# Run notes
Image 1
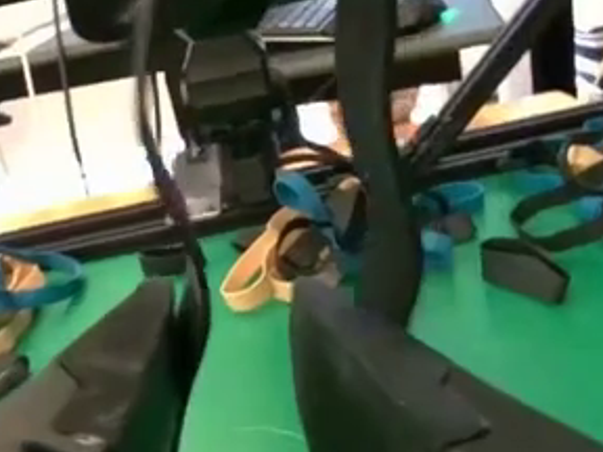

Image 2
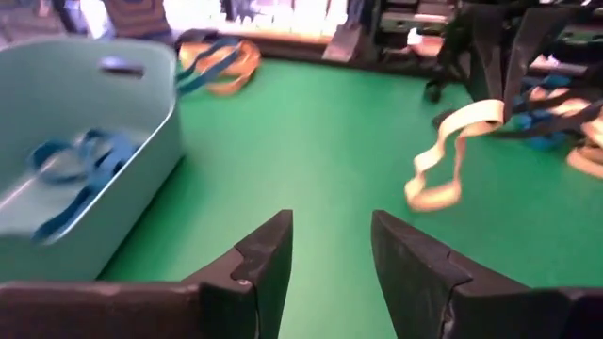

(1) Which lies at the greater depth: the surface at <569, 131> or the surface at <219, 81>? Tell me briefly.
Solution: I'd go with the surface at <219, 81>.
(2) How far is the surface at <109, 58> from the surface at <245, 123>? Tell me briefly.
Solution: 0.173 m or so.
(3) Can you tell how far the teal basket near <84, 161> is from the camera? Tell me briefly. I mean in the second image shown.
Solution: The teal basket near <84, 161> sits about 0.322 m away.
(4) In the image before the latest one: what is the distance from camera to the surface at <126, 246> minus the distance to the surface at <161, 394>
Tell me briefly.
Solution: That's about 0.529 m.
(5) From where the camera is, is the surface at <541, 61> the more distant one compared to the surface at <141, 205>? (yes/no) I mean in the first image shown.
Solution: yes
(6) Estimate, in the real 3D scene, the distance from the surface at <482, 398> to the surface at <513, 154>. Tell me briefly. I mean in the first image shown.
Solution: ~0.567 m
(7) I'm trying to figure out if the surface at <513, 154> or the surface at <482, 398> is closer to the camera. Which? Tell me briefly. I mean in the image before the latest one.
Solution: That's the surface at <482, 398>.
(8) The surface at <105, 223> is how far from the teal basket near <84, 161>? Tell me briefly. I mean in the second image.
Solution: It comes to 0.119 m.
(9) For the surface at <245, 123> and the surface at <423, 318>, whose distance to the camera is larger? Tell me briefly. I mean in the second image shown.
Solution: The surface at <245, 123> is the more distant one.
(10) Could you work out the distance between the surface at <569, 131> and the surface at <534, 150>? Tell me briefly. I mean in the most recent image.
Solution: The distance is about 0.043 m.
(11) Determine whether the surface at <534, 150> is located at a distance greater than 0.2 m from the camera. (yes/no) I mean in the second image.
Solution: yes
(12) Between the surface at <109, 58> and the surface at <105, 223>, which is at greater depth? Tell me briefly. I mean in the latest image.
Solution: That would be the surface at <109, 58>.
